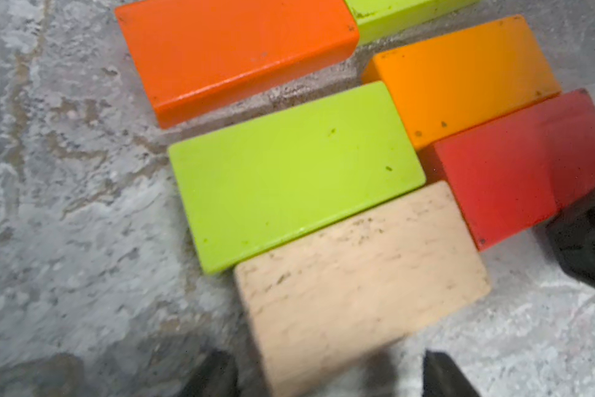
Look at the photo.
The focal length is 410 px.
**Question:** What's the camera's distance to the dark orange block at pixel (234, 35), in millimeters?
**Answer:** 102 millimeters

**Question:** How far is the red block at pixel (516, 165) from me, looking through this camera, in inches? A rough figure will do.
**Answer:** 4 inches

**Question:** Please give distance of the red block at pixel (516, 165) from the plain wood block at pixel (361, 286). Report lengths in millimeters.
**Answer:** 51 millimeters

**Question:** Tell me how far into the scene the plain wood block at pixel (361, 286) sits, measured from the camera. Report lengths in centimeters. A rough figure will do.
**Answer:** 9 centimeters

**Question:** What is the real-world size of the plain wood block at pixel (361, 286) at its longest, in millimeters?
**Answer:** 54 millimeters

